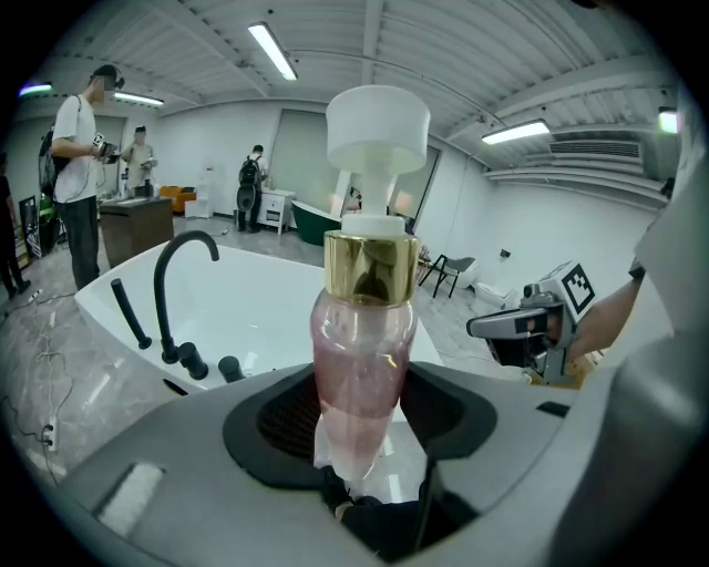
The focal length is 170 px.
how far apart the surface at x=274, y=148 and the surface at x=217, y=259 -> About 3.89m
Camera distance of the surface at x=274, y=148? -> About 2.76m
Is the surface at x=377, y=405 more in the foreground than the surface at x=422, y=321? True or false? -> True
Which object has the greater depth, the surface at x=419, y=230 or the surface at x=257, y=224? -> The surface at x=419, y=230
